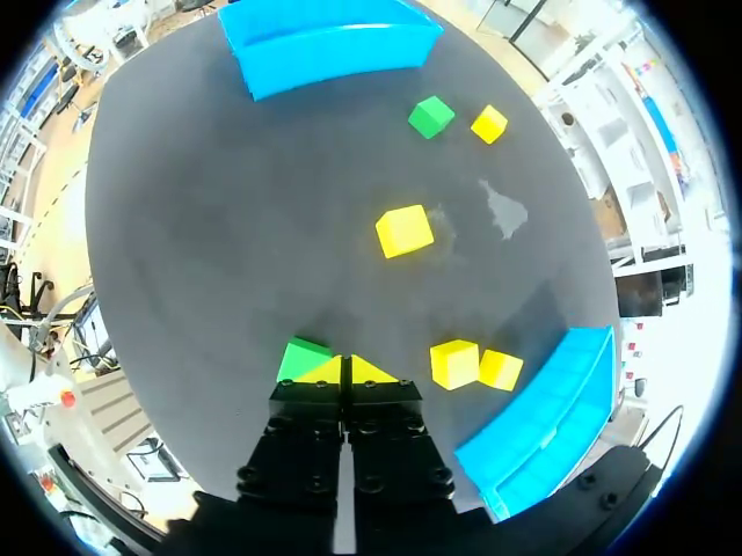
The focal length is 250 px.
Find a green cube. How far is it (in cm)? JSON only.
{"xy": [431, 115], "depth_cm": 18.7}
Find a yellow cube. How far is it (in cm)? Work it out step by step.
Location: (402, 228)
Opposite edges: (398, 210), (410, 250)
Apparent span = sqrt((410 - 398)^2 + (250 - 210)^2) = 42 px
True span: about 2.9 cm
Depth = focal length * true span / apparent span = 250 * 2.9 / 42 = 17.3 cm
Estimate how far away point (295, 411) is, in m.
0.071
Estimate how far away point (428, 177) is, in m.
0.204
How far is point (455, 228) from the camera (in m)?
0.201
